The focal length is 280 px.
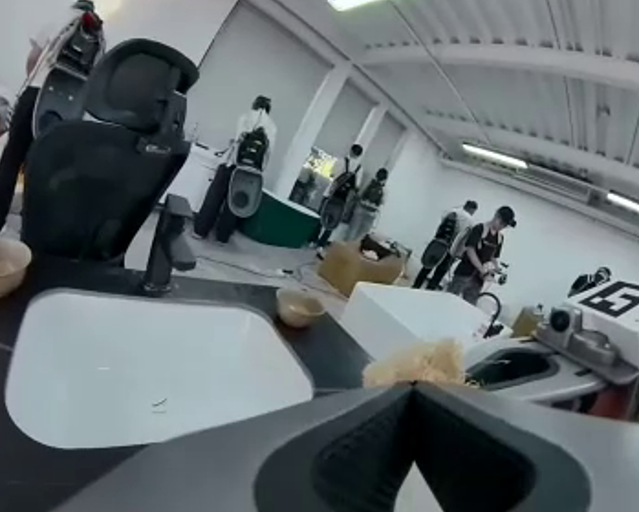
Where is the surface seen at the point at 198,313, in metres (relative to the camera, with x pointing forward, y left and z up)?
(0.541, 0.233, -0.108)

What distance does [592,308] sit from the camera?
0.121 meters

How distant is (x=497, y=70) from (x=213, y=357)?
3095 mm

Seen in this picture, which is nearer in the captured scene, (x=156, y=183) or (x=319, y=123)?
(x=156, y=183)

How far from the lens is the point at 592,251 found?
101.66 inches

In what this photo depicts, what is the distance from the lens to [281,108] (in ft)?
11.403

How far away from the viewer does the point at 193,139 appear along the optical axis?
10.157 feet

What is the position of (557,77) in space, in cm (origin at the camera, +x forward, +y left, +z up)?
(151.0, -191.3, 159.3)

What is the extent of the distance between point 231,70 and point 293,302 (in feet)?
11.117

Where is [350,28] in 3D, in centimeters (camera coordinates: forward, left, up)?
(278.1, -19.0, 273.0)

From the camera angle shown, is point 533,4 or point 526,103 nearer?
point 533,4

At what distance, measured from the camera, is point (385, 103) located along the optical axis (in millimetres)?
3770

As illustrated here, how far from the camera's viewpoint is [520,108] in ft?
7.602

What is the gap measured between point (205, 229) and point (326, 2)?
2.753m

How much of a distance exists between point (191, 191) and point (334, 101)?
216.0 centimetres

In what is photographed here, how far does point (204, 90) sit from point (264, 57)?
82.8 centimetres

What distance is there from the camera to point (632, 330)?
0.088 m

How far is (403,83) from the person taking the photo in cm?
333.9

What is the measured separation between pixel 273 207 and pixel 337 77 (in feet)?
6.492

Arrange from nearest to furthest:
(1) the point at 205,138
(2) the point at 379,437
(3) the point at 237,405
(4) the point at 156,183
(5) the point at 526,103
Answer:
1. (2) the point at 379,437
2. (3) the point at 237,405
3. (4) the point at 156,183
4. (5) the point at 526,103
5. (1) the point at 205,138

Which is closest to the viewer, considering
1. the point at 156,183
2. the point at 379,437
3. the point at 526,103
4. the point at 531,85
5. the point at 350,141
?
the point at 379,437

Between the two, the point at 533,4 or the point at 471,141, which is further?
the point at 471,141

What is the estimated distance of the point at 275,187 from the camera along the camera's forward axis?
3.925 m
